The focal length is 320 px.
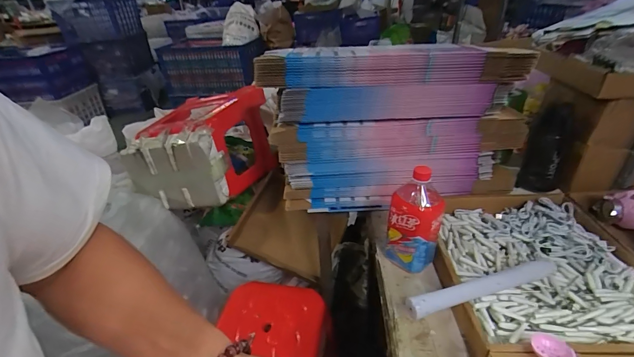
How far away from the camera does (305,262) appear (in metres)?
1.155

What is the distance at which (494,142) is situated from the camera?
2.471 feet

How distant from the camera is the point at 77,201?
27.5 centimetres

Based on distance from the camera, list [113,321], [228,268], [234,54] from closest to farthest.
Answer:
1. [113,321]
2. [228,268]
3. [234,54]

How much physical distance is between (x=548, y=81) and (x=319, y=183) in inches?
27.81

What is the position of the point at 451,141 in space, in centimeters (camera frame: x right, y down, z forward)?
(32.0, -8.8, 75.2)

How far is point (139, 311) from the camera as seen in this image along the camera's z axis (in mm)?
290

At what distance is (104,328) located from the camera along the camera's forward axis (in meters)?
0.285

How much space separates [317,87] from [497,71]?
0.383 meters

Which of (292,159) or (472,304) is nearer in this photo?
(472,304)

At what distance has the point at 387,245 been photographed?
654mm

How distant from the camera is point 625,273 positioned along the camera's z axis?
56.7 cm

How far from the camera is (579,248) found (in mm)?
631

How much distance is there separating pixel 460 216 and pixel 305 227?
63.3 cm

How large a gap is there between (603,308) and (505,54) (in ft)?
1.604

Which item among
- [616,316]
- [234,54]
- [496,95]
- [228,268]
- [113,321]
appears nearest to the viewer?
[113,321]

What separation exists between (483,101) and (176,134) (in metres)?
0.873

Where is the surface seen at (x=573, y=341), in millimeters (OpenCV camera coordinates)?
(379, 241, 467)

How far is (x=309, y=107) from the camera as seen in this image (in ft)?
2.338

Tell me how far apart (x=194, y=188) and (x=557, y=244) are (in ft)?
3.167

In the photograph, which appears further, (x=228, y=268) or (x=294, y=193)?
(x=228, y=268)

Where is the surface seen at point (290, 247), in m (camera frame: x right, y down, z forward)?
(-0.101, 0.260, 1.193)

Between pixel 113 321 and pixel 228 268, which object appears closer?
pixel 113 321
